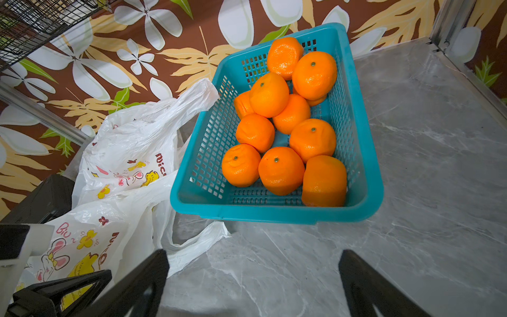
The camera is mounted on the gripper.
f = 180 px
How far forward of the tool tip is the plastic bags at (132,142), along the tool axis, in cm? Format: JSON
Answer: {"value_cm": 27.8}
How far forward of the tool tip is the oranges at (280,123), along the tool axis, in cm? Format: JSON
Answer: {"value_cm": 26.9}
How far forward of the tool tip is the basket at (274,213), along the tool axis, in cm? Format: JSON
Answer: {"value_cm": 8.6}
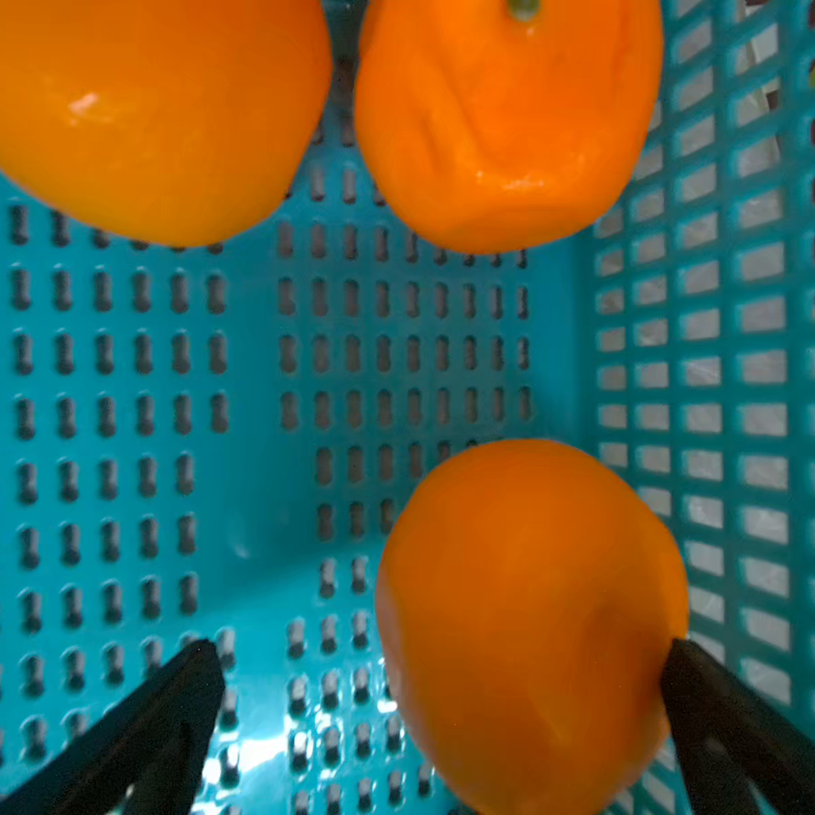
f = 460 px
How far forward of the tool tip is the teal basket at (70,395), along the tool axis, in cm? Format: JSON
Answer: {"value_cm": 4.1}
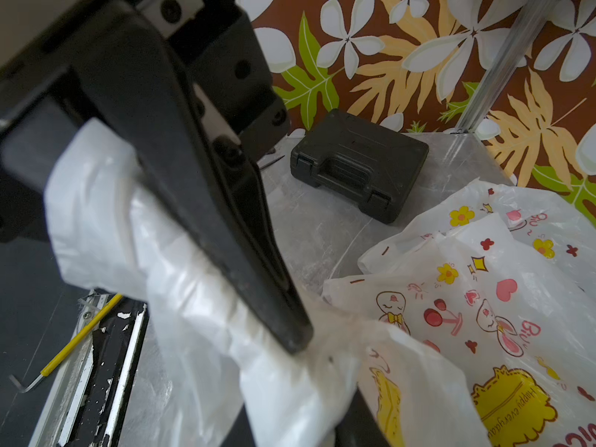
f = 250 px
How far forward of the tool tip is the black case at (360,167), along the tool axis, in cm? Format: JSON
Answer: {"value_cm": 40.4}
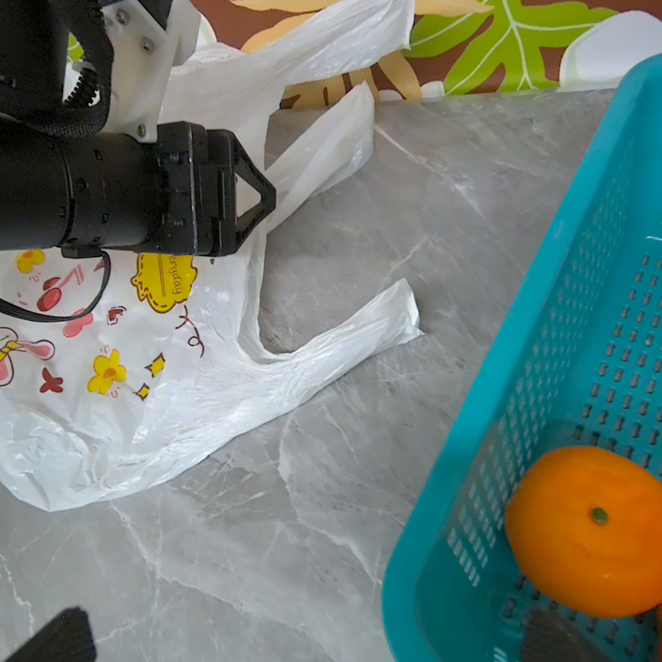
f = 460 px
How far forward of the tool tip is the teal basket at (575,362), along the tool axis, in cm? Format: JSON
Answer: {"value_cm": 20.5}
